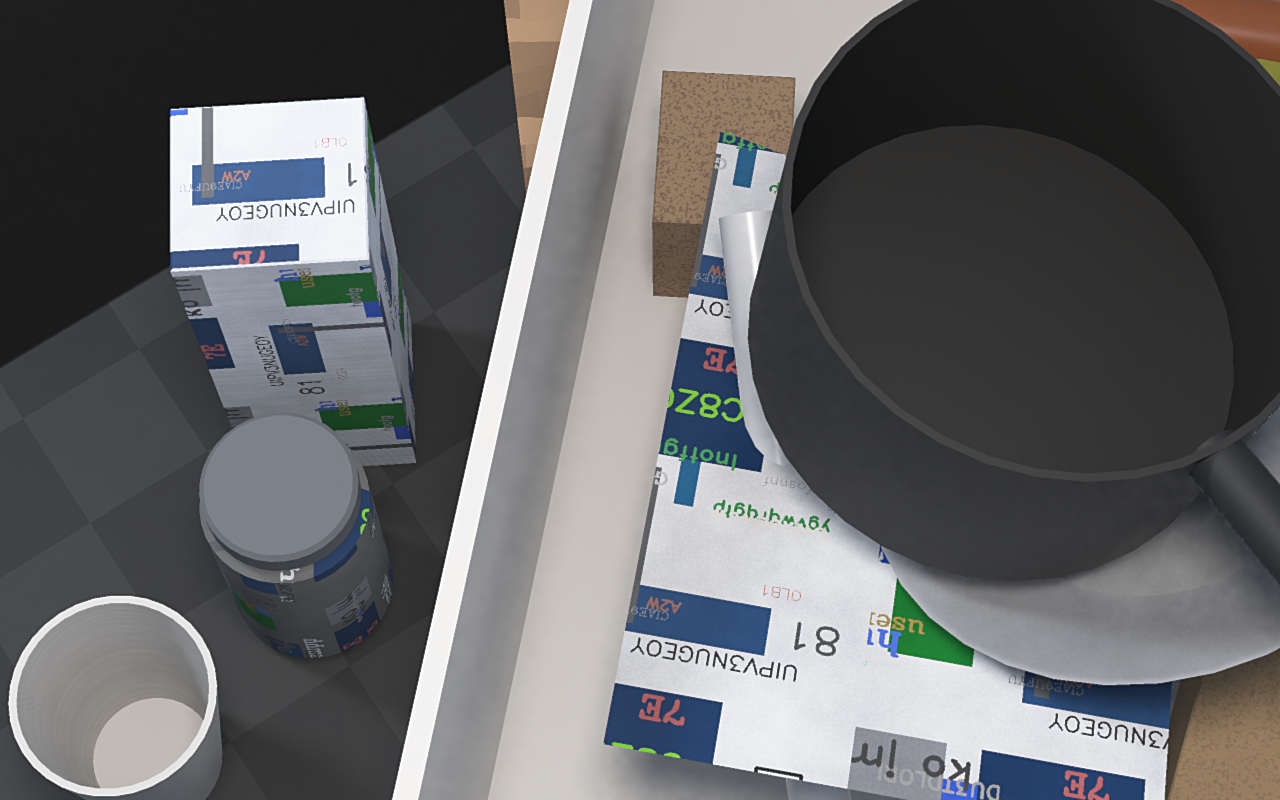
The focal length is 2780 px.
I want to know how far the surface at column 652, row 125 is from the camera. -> 128.6cm.
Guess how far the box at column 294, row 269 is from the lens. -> 103.4cm.
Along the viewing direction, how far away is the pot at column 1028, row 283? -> 108.8cm.
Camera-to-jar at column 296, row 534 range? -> 108.0cm.
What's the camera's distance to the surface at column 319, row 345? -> 110.1cm.
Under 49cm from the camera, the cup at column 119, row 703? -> No.
